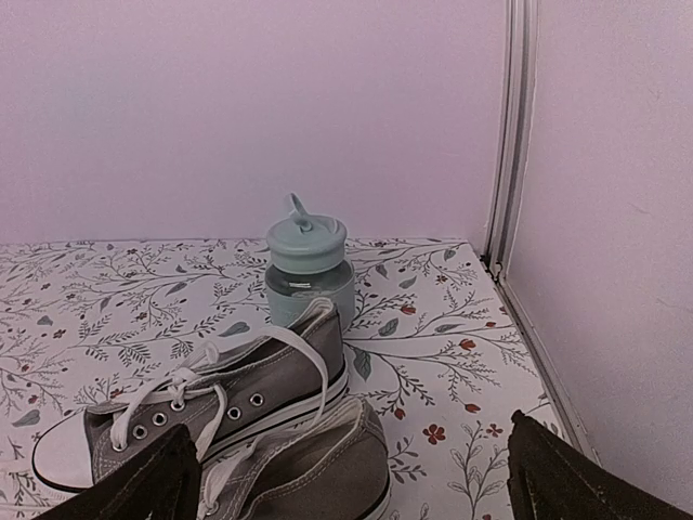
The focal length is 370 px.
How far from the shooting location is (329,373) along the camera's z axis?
9.76 inches

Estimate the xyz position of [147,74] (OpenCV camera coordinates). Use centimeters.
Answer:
(-26.9, -24.6, 40.4)

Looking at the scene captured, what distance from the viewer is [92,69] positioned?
394 mm

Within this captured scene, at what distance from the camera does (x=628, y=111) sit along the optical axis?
21.9cm

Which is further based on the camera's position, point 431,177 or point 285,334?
point 431,177

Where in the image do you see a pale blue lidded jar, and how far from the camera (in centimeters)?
[309, 271], 28.9 centimeters

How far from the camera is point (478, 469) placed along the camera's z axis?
209 millimetres

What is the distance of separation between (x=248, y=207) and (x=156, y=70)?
0.23m

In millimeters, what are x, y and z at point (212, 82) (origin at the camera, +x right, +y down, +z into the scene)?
(-172, -223, 414)

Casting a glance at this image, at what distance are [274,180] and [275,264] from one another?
0.703ft

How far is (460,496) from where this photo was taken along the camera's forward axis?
0.631ft

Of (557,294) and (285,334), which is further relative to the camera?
(557,294)

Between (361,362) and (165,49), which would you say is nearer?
(361,362)

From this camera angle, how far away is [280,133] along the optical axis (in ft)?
1.47

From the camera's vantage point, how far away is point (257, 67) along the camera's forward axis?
406 mm

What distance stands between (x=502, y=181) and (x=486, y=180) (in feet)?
0.08

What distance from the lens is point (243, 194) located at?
1.605 ft

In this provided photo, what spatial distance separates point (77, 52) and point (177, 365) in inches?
18.51
